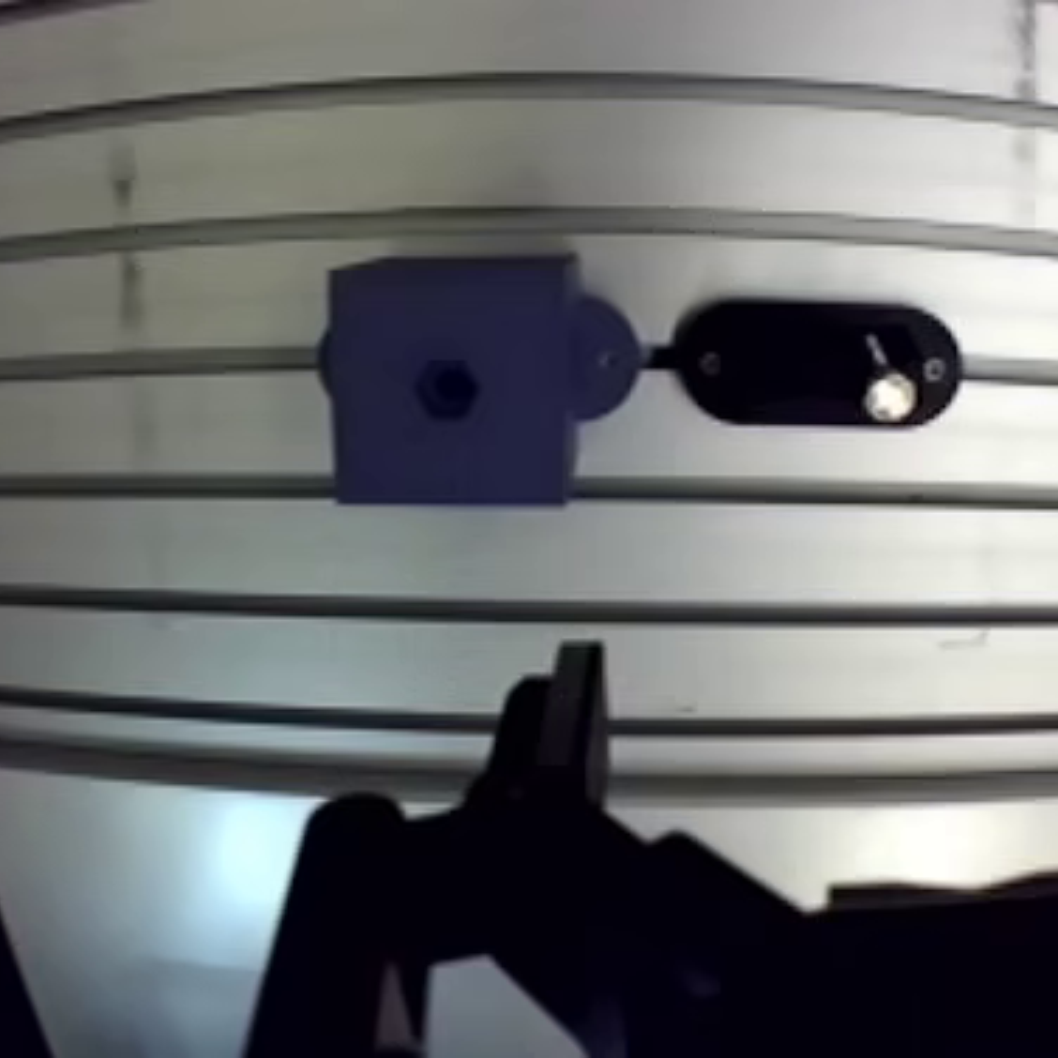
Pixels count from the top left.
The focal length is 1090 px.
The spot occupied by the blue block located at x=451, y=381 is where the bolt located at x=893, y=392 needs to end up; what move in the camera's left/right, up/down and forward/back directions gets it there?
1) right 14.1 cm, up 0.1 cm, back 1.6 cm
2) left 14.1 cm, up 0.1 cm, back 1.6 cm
2)
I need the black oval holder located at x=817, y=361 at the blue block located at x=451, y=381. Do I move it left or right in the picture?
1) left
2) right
1)
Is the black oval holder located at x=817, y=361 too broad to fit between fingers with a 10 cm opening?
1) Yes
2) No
2)
